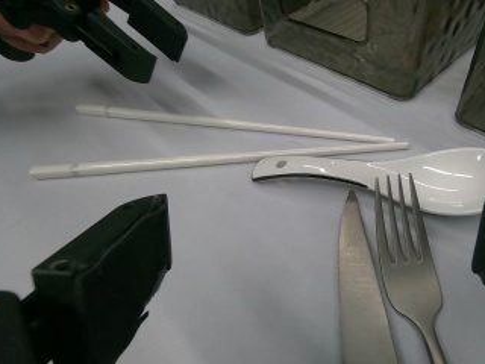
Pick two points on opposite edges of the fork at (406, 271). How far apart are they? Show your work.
True size ~ 2.4 cm
Edges: (382, 278), (433, 265)
Apparent size = sqrt((433 - 382)**2 + (278 - 265)**2) = 53 px
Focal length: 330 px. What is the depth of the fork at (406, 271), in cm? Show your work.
Depth = focal length * true size / apparent size = 330 * 2.4 / 53 = 14.9 cm
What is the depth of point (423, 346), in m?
0.13
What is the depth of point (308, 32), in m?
0.25
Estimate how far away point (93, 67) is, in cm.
31.6
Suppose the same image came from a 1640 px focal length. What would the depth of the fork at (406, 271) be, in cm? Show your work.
Depth = focal length * true size / apparent size = 1640 * 2.4 / 53 = 74.3 cm
